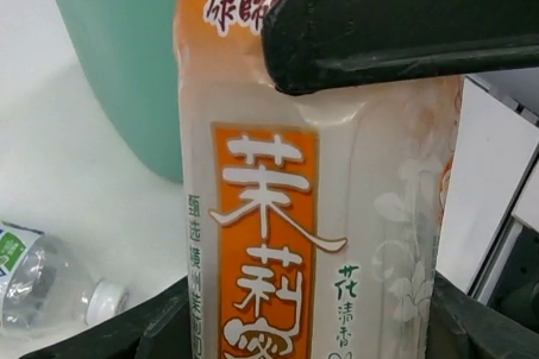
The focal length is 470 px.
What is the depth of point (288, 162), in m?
0.08
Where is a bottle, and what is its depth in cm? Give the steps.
Pixel: (20, 285)
Opposite edges: (17, 336), (45, 234)
Span in pixels = √((45 - 17)² + (336 - 234)²) = 106 px
Real span ≈ 6.5 cm
Depth = focal length × real span / span in pixels = 470 × 6.5 / 106 = 28.8 cm
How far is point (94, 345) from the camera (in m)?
0.08
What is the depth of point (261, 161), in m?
0.08
